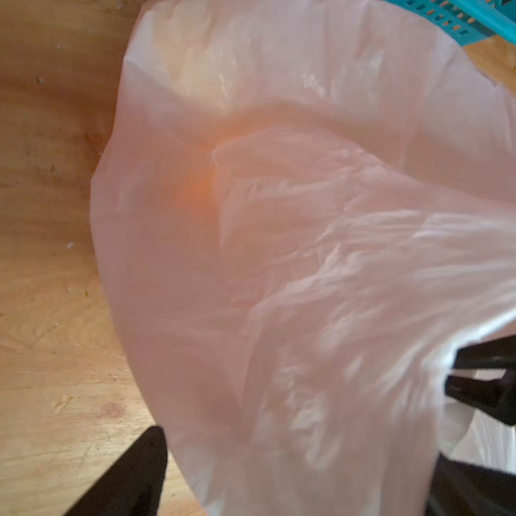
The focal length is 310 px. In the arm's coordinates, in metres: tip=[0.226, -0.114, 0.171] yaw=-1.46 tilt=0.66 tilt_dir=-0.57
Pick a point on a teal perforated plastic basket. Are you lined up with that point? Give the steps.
Teal perforated plastic basket: at (470, 19)
Where the gripper would land, going straight down: (183, 343)
Gap right in the picture ≈ 0.206 m
Gap up in the picture ≈ 0.241 m
Picture right, in the arm's axes = (cos(yaw), sin(yaw)) = (cos(-1.46), sin(-1.46)) = (0.111, -0.994)
Picture up, in the arm's axes = (-sin(yaw), cos(yaw)) = (0.994, 0.111)
Move = gap right × picture right + gap up × picture up = 0.206 × (0.111, -0.994) + 0.241 × (0.994, 0.111) = (0.262, -0.178) m
Goal = tip + move = (0.226, -0.114) + (0.262, -0.178) = (0.488, -0.292) m
Length of the move = √(0.262² + (-0.178)²) = 0.317 m
Lined up (within 0.02 m)? 0.317 ≥ 0.02, so no
